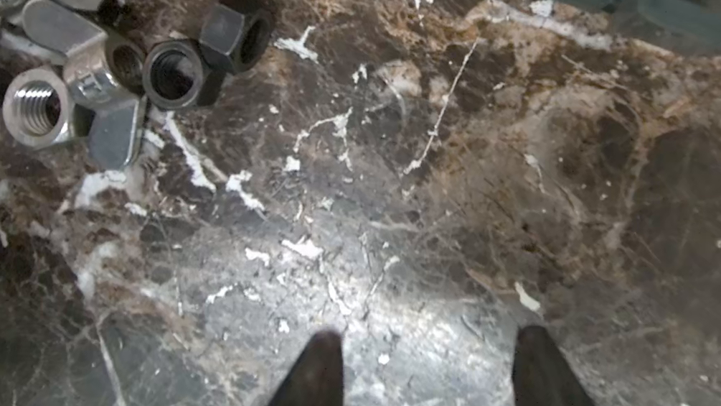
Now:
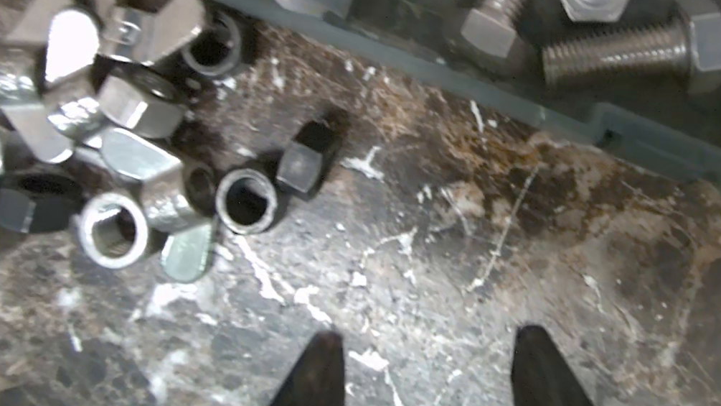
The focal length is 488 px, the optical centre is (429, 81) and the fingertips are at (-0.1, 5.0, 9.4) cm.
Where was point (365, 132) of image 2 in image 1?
[299, 12]
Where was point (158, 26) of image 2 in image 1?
out of view
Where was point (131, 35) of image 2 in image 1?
out of view
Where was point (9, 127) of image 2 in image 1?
out of view
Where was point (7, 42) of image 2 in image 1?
out of view
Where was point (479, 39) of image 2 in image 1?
out of view
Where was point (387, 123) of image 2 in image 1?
[321, 2]
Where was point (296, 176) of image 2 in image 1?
[219, 38]
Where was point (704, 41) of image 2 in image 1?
out of view
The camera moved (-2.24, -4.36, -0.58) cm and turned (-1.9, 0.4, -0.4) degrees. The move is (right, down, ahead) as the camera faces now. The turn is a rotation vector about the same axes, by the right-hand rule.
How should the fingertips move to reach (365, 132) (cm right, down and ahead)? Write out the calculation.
Match in image 1: (299, 12)
Lens distortion: small
Without the rotation = (299, 12) rotated by (1.9, -0.4, 0.4) degrees = (295, -6)
Parallax in y = -6 − 132 = -138 px
Pixels from centre = -6 − 81 = -87 px
Depth = (focal length × move down − pixels from centre × move ahead) / parallax = (488 × (-4.36) − (-87) × (-0.58)) / (-138) = (-2127.68 − 50.46) / (-138) = -2178.14 / (-138) = 15.8 cm
Right of the camera = (x − centre x) × depth / focal length = (365 − 429) × 15.8 / 488 = -2.1 cm
Down from the camera = (y − centre y) × depth / focal length = (132 − 81) × 15.8 / 488 = 1.7 cm
From the fingertips = (right, down, depth) − fingertips = (-2.1, 1.7, 15.8) − (-0.1, 5.0, 9.4) = (-2.0, -3.3, 6.4) cm
Is that point where the fingertips would close? no
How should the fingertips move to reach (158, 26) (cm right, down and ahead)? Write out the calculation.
Match in image 1: out of view, so can't triangulate
Depth ≈ 15.7 cm
Right of the camera ≈ -8.7 cm
Down from the camera ≈ -1.6 cm
From the fingertips = (right, down, depth) − fingertips = (-8.7, -1.6, 15.7) − (-0.1, 5.0, 9.4) = (-8.6, -6.6, 6.3) cm
Is that point where the fingertips would close? no
